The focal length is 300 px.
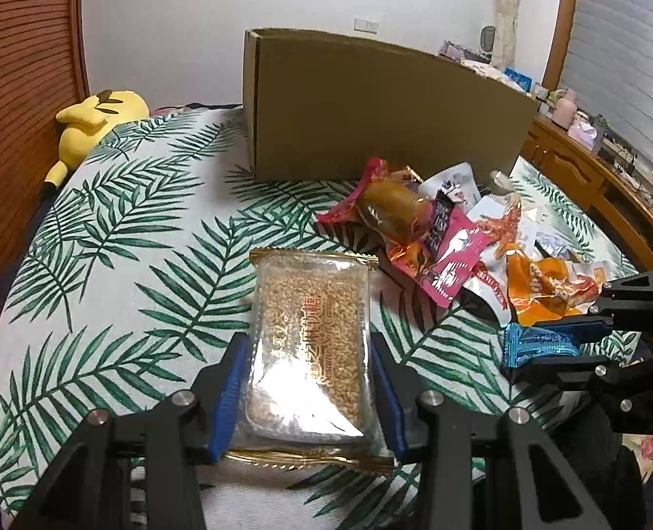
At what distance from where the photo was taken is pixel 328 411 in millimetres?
98

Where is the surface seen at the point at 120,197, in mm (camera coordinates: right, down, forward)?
(-177, -58, 210)

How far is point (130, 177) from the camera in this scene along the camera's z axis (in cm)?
23.4

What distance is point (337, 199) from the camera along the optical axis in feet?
0.795

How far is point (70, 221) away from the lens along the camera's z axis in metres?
0.182

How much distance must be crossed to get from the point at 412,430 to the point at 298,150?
0.217 m

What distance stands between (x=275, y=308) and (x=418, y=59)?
21.4cm

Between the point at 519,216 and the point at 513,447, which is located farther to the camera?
the point at 519,216

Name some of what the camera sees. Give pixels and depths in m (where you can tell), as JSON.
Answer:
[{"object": "yellow plush toy", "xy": [93, 119], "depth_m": 0.566}, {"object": "leaf-print cloth", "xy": [117, 242], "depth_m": 0.176}, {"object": "clear sesame-candy packet", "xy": [310, 329]}, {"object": "open cardboard box", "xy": [381, 105], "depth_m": 0.216}]

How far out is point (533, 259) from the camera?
209 mm

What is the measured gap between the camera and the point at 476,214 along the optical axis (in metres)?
0.223

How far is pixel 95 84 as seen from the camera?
126.6 centimetres

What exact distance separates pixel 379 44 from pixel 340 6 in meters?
1.717

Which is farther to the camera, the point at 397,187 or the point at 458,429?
the point at 397,187

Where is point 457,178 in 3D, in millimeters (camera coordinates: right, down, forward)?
(116, -75, 239)

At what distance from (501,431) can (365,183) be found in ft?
0.618

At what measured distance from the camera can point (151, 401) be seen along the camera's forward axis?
11.1 cm

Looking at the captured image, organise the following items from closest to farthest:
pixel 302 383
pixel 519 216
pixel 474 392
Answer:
pixel 302 383 < pixel 474 392 < pixel 519 216
